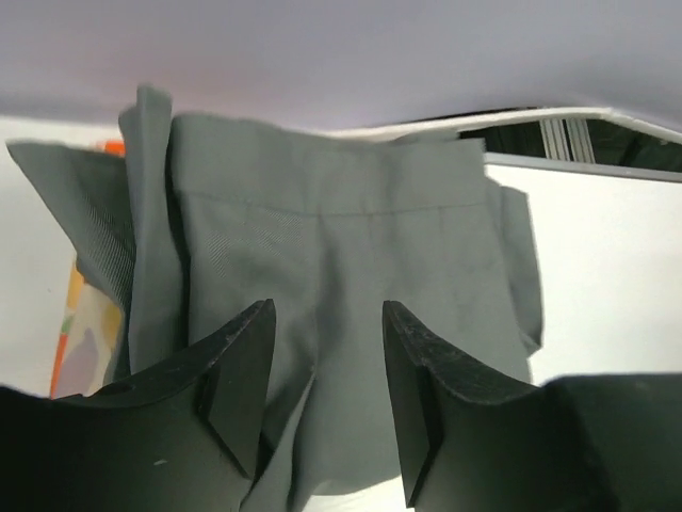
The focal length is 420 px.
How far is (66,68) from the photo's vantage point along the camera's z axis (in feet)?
0.72

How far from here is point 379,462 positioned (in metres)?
0.21

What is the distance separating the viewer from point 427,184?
0.24m

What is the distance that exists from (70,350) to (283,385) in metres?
0.12

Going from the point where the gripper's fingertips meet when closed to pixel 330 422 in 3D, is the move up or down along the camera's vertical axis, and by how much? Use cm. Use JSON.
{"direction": "down", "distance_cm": 5.8}

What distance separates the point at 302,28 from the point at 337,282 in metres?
0.14

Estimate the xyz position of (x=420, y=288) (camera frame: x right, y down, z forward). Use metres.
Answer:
(0.042, 0.015, 0.229)

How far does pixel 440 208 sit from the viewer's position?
0.792ft

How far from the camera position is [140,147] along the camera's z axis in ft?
0.50

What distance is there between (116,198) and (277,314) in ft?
0.28

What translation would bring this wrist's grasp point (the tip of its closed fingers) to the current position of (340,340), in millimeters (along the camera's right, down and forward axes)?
(4, 22, 56)

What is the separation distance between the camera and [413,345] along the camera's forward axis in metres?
0.10

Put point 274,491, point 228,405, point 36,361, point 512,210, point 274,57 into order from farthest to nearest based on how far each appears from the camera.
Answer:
1. point 512,210
2. point 274,57
3. point 36,361
4. point 274,491
5. point 228,405

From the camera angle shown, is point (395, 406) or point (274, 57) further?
point (274, 57)

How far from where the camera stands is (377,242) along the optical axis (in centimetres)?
22.8

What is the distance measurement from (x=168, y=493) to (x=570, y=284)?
37.8 cm

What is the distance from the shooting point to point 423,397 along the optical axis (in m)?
0.08

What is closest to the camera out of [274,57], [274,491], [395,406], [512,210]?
[395,406]

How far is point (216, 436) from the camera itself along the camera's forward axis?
0.275ft

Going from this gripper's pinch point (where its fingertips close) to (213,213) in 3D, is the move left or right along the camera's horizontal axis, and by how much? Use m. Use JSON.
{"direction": "left", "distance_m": 0.053}

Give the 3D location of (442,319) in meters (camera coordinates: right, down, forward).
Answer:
(0.054, 0.031, 0.229)

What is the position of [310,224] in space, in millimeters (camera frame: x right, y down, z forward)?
(-17, -20, 218)

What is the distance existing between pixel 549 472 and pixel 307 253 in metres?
0.18

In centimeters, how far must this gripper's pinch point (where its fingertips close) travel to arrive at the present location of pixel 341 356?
6.1

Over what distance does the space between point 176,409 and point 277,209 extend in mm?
153

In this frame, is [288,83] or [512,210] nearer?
[288,83]
